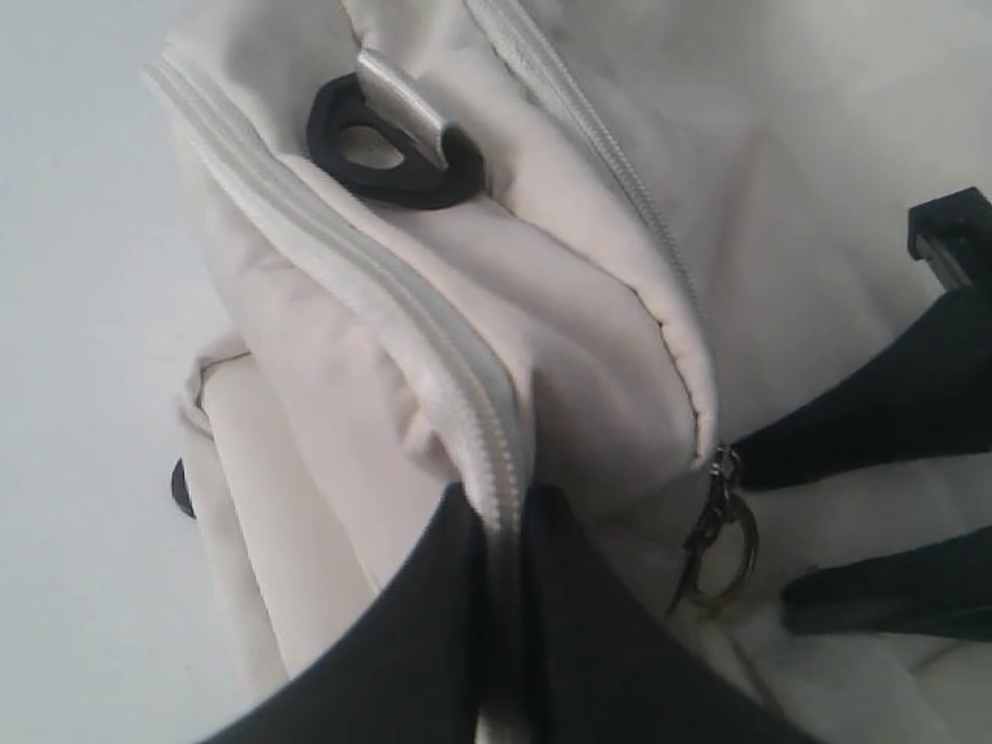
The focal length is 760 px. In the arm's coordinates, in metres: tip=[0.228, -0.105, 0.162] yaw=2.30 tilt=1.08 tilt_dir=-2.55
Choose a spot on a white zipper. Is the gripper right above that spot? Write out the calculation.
White zipper: pixel (428, 337)
Going straight down, the gripper lands at: (504, 540)
Error right in the picture ≈ -0.017 m
Error up in the picture ≈ 0.021 m
Picture right, in the arm's axes = (cos(yaw), sin(yaw)) = (cos(2.30), sin(2.30)) = (-0.666, 0.746)
Picture up, in the arm's axes = (-sin(yaw), cos(yaw)) = (-0.746, -0.666)
Move = error right · picture right + error up · picture up = -0.017 · (-0.666, 0.746) + 0.021 · (-0.746, -0.666) = (-0.004, -0.027) m
Goal = tip + move = (0.228, -0.105) + (-0.004, -0.027) = (0.224, -0.132) m
Distance to move = √((-0.004)² + (-0.027)²) = 0.027 m
Lined up (within 0.02 m)? 0.027 ≥ 0.02, so no
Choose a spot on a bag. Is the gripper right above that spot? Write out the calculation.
Bag: pixel (628, 244)
Going straight down, the gripper lands at: (504, 540)
Error right in the picture ≈ 0.021 m
Error up in the picture ≈ 0.055 m
Picture right, in the arm's axes = (cos(yaw), sin(yaw)) = (cos(2.30), sin(2.30)) = (-0.666, 0.746)
Picture up, in the arm's axes = (-sin(yaw), cos(yaw)) = (-0.746, -0.666)
Move = error right · picture right + error up · picture up = 0.021 · (-0.666, 0.746) + 0.055 · (-0.746, -0.666) = (-0.055, -0.021) m
Goal = tip + move = (0.228, -0.105) + (-0.055, -0.021) = (0.173, -0.126) m
Distance to move = √((-0.055)² + (-0.021)²) = 0.059 m
Lined up (within 0.02 m)? 0.059 ≥ 0.02, so no
